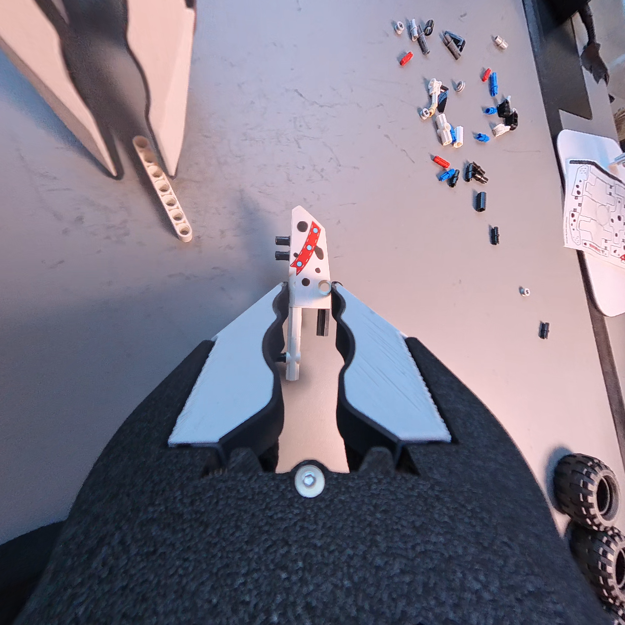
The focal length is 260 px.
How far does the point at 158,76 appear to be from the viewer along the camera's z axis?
0.106 metres

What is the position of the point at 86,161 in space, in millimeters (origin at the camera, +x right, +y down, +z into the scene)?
(-113, -75, 130)

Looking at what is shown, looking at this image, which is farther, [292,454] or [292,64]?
[292,64]

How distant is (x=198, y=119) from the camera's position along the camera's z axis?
0.505 ft

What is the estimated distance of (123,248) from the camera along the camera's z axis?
0.132 m

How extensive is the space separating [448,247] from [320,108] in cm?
14.5

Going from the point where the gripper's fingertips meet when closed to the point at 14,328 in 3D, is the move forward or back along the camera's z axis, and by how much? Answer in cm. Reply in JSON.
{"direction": "back", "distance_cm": 3.9}

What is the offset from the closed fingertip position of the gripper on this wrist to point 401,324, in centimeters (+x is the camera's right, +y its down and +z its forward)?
(6.5, 2.3, 3.9)

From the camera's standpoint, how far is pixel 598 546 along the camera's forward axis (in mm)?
214

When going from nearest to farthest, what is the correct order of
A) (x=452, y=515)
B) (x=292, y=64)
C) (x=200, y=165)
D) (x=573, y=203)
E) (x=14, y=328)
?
(x=452, y=515) → (x=14, y=328) → (x=200, y=165) → (x=292, y=64) → (x=573, y=203)

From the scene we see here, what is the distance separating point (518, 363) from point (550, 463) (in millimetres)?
94

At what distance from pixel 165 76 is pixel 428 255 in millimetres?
191

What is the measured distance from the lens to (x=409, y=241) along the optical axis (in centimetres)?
20.5

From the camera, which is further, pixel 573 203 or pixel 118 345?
pixel 573 203

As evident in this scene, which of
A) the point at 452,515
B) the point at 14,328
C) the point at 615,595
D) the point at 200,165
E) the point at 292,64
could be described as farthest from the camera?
the point at 615,595

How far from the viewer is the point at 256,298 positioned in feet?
0.508

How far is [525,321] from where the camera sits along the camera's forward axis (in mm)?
246

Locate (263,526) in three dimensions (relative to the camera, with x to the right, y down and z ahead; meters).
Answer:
(-0.008, 0.037, 0.046)

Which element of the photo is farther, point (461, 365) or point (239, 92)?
point (461, 365)

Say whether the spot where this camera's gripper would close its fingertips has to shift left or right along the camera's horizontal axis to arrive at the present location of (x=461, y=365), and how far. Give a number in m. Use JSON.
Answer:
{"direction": "right", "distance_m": 0.119}

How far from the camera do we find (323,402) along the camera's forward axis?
0.162 meters

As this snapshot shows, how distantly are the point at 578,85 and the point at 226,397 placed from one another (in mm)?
566

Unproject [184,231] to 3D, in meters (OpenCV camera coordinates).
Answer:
(-0.070, -0.045, 0.144)

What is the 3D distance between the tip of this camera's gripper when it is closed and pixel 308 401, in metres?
0.069

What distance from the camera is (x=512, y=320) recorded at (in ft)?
0.785

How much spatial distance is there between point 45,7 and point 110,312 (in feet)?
0.362

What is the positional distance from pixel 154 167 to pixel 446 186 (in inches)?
8.70
